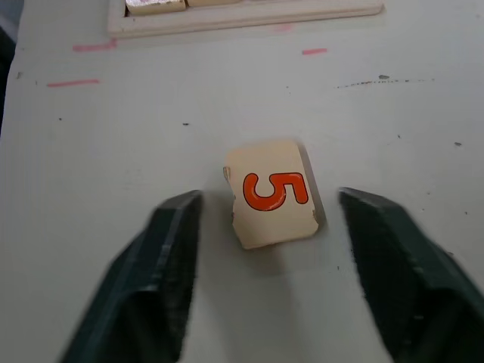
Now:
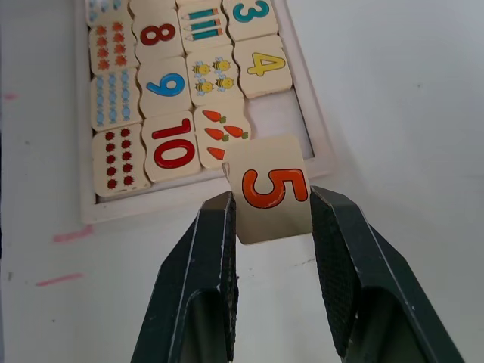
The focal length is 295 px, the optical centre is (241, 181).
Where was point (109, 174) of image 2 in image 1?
out of view
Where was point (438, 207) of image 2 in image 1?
out of view
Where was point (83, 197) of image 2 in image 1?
[112, 13]
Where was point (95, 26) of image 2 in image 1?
out of view
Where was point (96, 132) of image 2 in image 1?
out of view
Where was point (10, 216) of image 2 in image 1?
[30, 27]
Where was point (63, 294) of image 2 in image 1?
[75, 95]
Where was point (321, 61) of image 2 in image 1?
out of view
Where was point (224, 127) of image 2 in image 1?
out of view
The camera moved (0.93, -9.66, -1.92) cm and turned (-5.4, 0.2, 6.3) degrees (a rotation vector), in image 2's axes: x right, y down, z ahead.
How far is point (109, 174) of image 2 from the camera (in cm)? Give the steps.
Match in image 1: out of view, so can't triangulate
Estimated depth ≈ 15.2 cm
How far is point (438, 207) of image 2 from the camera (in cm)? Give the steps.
Match in image 1: out of view, so can't triangulate
Estimated depth ≈ 13.8 cm
